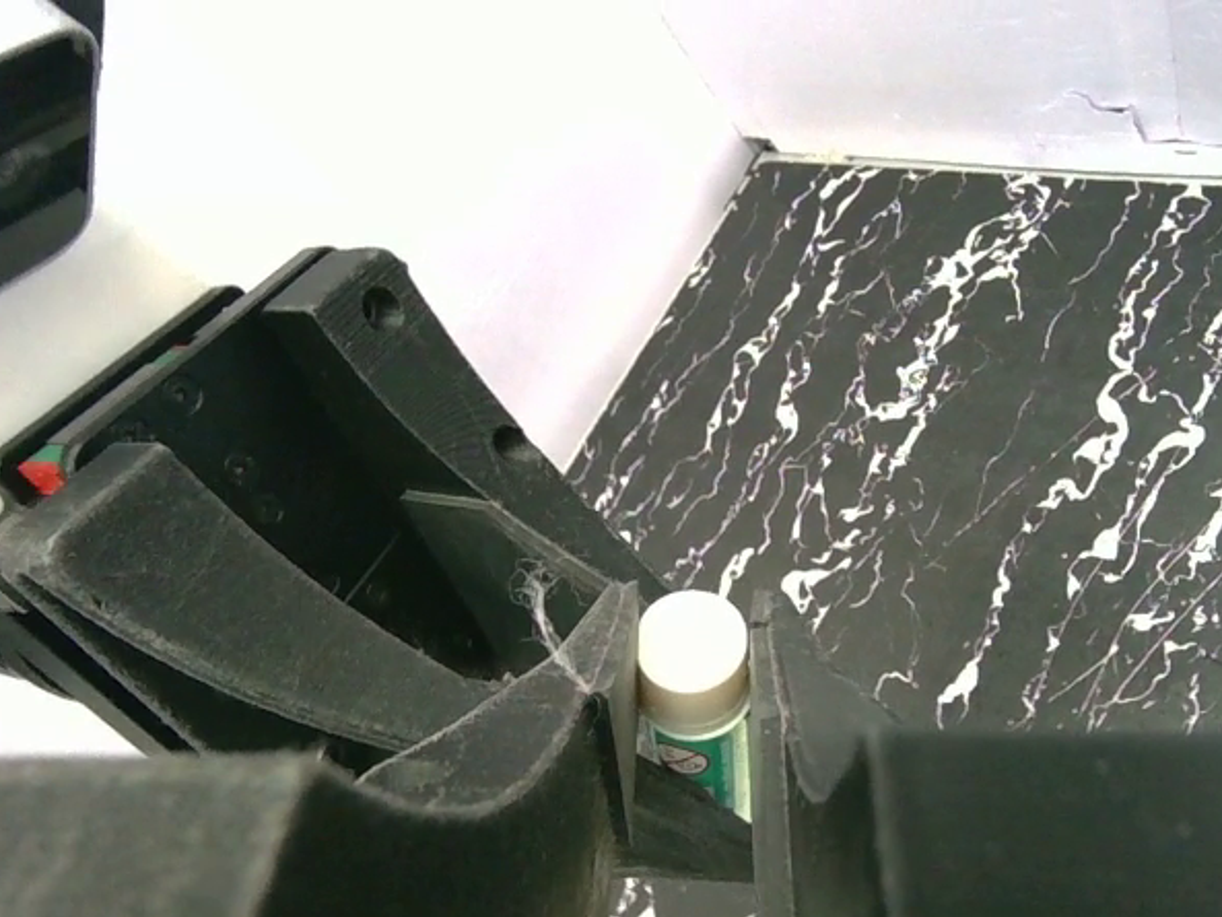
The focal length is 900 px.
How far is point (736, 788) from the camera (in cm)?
15.0
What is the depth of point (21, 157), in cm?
11.5
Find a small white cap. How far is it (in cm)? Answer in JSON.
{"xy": [691, 623], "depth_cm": 13.8}
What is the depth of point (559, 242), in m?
0.73
